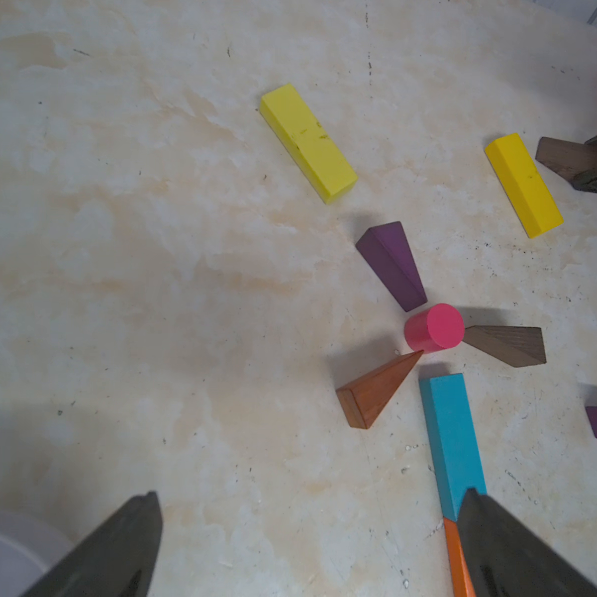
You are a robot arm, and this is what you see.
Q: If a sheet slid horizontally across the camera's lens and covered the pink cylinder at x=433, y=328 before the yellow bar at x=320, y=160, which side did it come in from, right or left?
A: right
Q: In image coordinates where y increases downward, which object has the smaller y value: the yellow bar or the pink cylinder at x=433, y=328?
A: the yellow bar
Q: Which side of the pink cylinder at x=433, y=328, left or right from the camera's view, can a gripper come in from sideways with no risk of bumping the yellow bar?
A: right
